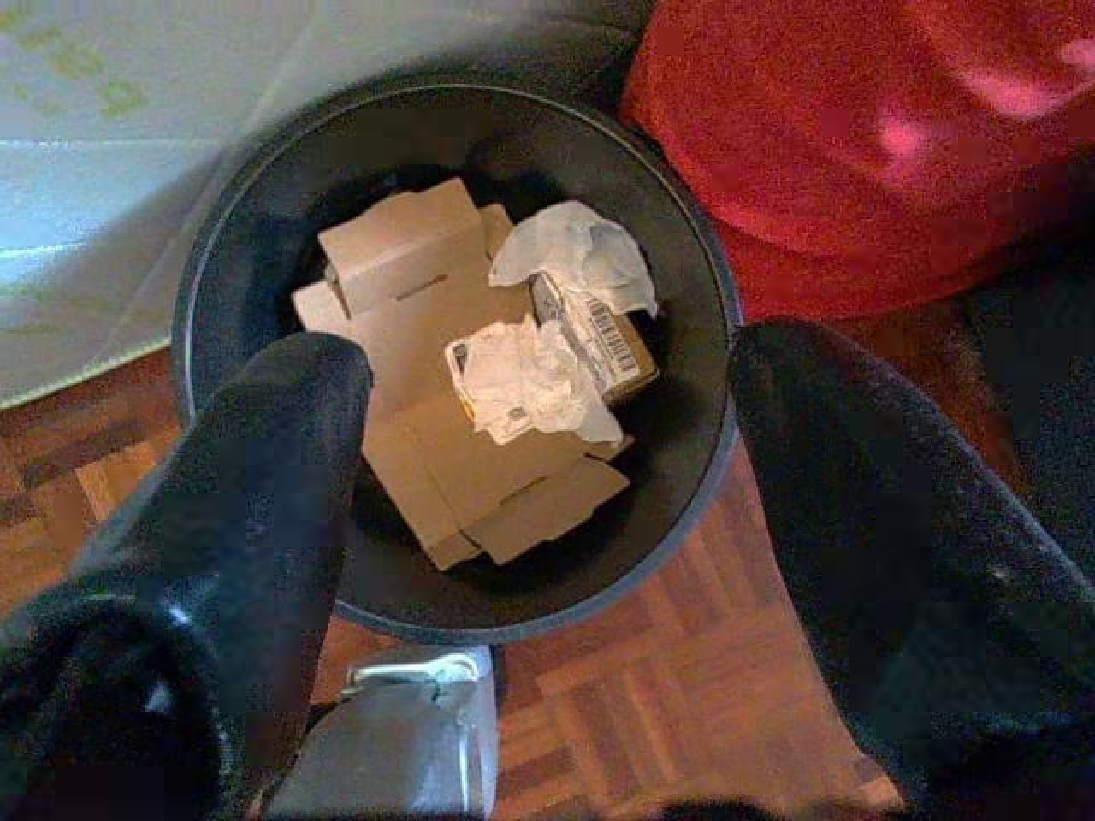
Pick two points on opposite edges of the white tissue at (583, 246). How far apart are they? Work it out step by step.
Real size ≈ 5.4 cm
Opposite edges: (573, 290), (592, 211)
Size in pixels = sqrt((592 - 573)^2 + (290 - 211)^2) = 81 px
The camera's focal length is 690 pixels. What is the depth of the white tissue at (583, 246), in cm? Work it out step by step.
Distance from the camera = focal length * real size / size in pixels = 690 * 5.4 / 81 = 46.0 cm
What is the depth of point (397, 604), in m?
0.376
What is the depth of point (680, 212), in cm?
36.4
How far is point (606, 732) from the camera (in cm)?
64.3
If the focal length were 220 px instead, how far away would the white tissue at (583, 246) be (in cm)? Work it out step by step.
Distance from the camera = focal length * real size / size in pixels = 220 * 5.4 / 81 = 14.7 cm
